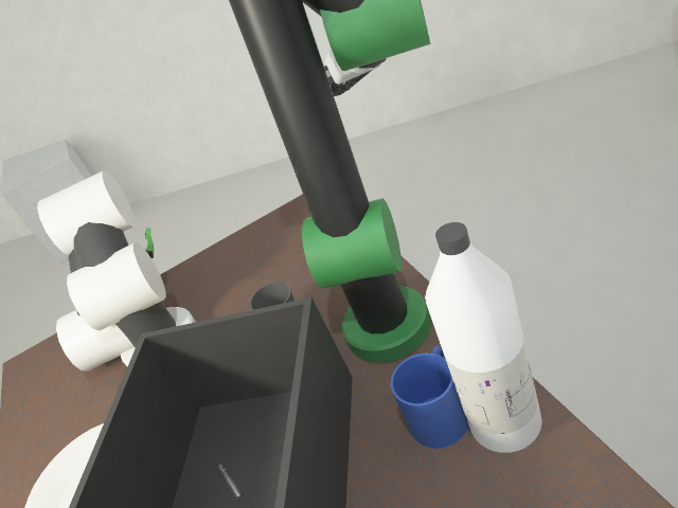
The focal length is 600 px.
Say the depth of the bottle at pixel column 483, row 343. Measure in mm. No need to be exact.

Looks like 596 millimeters.

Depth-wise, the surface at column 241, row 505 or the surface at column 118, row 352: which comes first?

The nearer one is the surface at column 241, row 505.

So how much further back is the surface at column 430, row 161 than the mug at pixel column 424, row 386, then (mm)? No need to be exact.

2141 millimeters, approximately.

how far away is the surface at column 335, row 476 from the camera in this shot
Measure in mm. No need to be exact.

Maybe 719 millimeters.

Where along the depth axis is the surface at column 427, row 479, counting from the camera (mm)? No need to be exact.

I'd say 723 millimeters.

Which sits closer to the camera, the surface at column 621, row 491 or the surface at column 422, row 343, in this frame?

The surface at column 621, row 491, I think.

